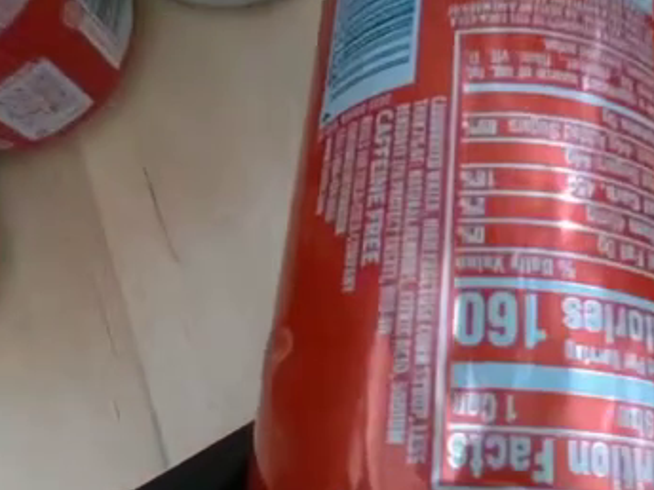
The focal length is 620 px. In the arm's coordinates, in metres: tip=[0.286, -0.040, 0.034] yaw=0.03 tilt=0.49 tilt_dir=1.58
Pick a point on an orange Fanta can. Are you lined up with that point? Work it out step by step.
Orange Fanta can: at (493, 310)
Going straight down, the gripper lands at: (476, 433)
Gap right in the image ≈ -0.003 m
Gap up in the image ≈ 0.015 m
Image right, in the arm's axes = (cos(yaw), sin(yaw)) = (cos(0.03), sin(0.03)) = (1.000, 0.030)
Image up, in the arm's axes = (-sin(yaw), cos(yaw)) = (-0.030, 1.000)
Move = gap right × image right + gap up × image up = -0.003 × (1.000, 0.030) + 0.015 × (-0.030, 1.000) = (-0.003, 0.015) m
New position = tip + move = (0.286, -0.040) + (-0.003, 0.015) = (0.283, -0.025) m
Distance to move = √((-0.003)² + 0.015²) = 0.015 m
Lined up (within 0.02 m)? 0.015 < 0.02, so yes
